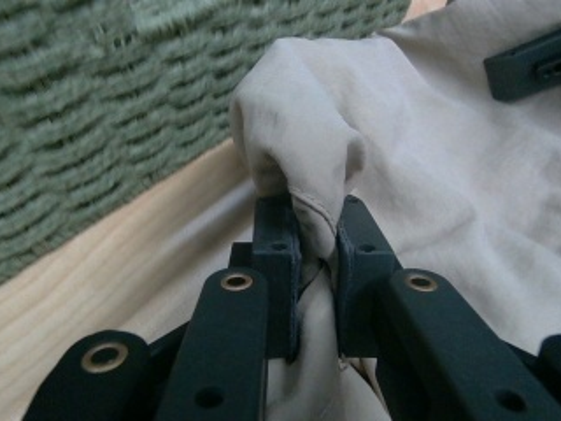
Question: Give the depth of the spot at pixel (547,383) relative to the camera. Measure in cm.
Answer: Roughly 5.8 cm.

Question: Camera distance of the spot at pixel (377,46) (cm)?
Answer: About 18.2 cm from the camera.

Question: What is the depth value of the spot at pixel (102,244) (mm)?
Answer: Roughly 156 mm.

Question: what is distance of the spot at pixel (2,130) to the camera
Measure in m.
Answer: The spot at pixel (2,130) sits about 0.109 m away.

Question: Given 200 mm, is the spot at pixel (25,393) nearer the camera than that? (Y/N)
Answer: Y

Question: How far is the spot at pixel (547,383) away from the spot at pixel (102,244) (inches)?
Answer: 5.9 in or so.

